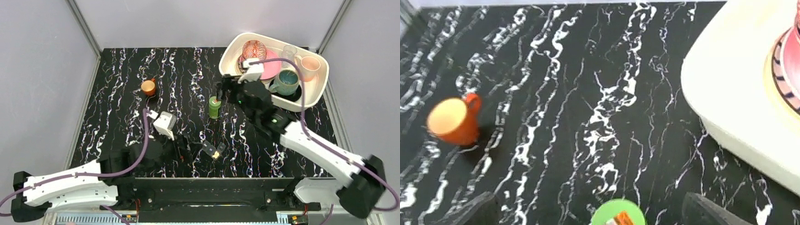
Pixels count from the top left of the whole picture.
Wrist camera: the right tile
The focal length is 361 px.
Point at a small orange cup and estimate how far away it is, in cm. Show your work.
Location: (455, 119)
Edge pixels: (428, 116), (477, 120)
Size in the image = √((477 − 428)² + (120 − 116)²) = 49 px
True size ≈ 7.0 cm
Distance from the camera = focal length × true size / size in the image = 361 × 7.0 / 49 = 51.6 cm
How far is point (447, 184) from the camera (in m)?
0.523
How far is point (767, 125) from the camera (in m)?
0.428
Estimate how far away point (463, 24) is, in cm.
71.2
